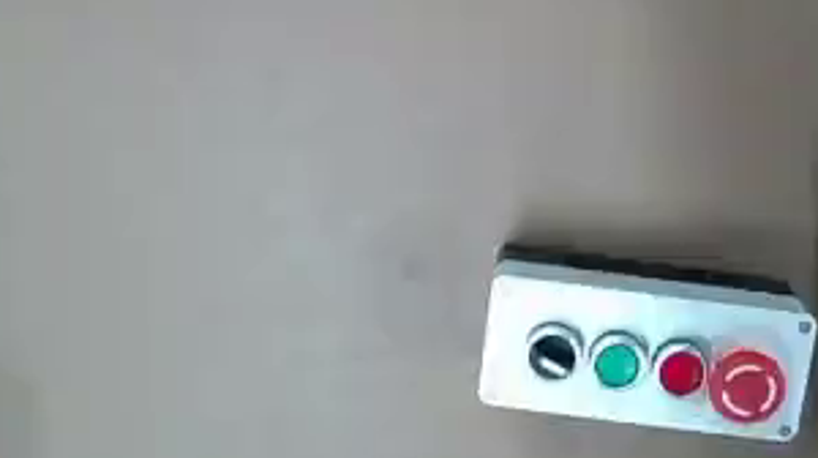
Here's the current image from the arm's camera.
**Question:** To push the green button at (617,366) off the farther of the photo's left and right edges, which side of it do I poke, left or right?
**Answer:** right

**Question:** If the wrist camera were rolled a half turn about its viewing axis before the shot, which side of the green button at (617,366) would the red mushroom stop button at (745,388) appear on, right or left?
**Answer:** left

